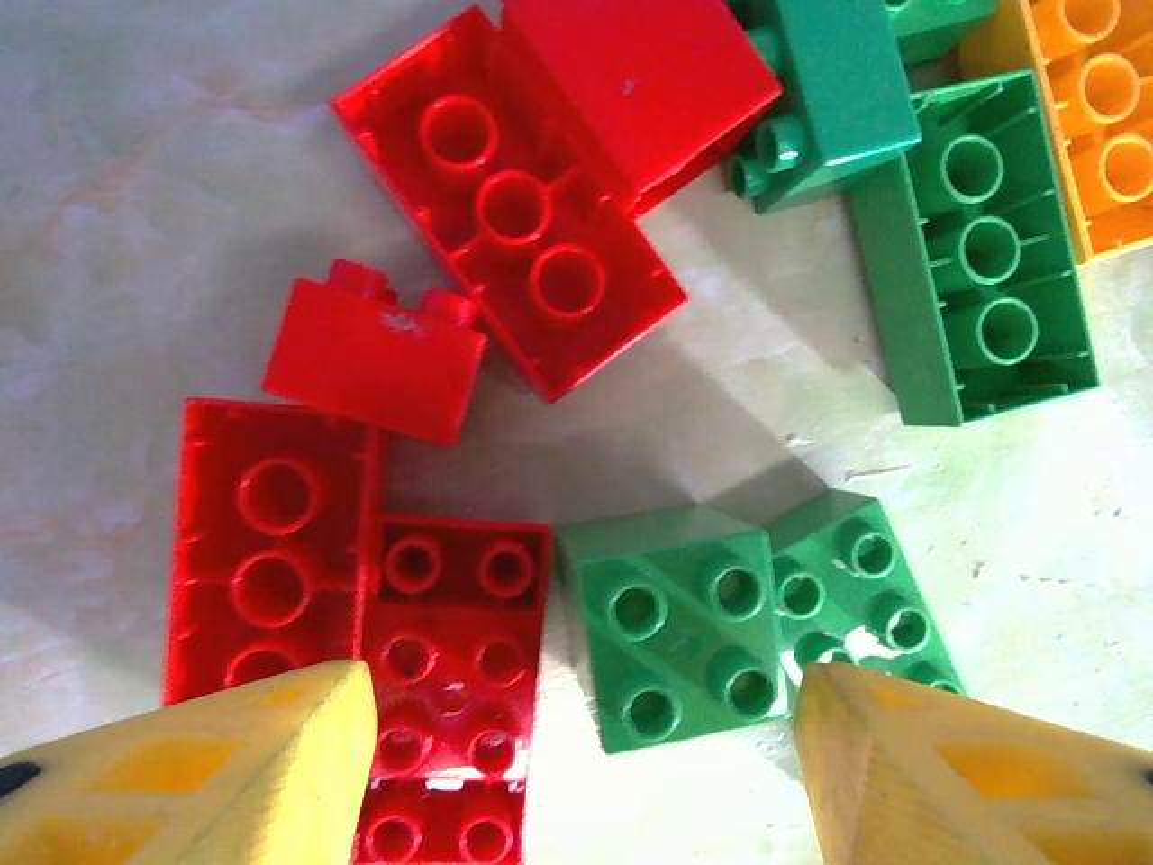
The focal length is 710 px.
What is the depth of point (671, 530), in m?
0.124
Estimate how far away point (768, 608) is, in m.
0.112
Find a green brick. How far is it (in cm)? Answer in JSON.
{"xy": [842, 118], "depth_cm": 12.1}
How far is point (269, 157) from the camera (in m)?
0.140
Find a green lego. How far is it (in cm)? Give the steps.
Location: (962, 229)
Endpoints: (933, 91), (999, 412)
Size in pixels = √((999 − 933)² + (412 − 91)²) = 328 px
Actual size ≈ 6.3 cm
Depth = focal length × actual size / size in pixels = 710 × 6.3 / 328 = 13.6 cm
